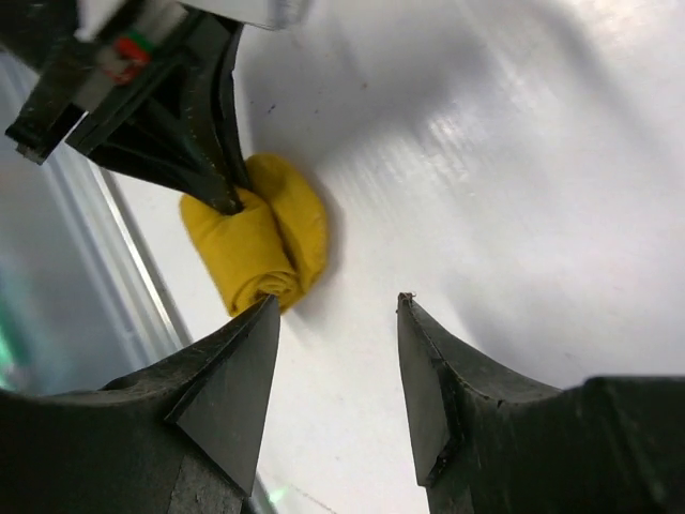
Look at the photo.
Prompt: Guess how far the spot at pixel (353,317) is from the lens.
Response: approximately 22.9 centimetres

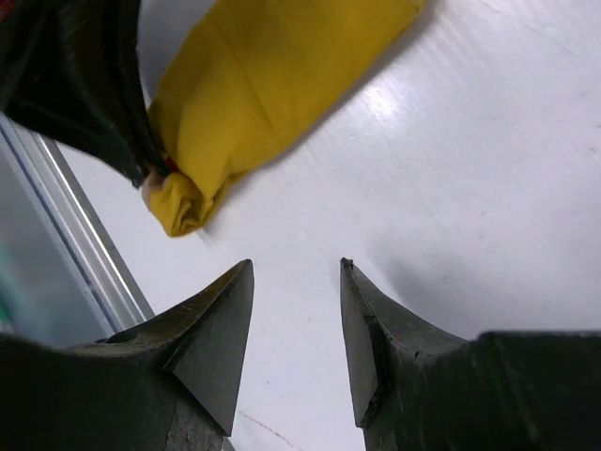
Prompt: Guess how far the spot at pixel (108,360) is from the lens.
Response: approximately 4.5 centimetres

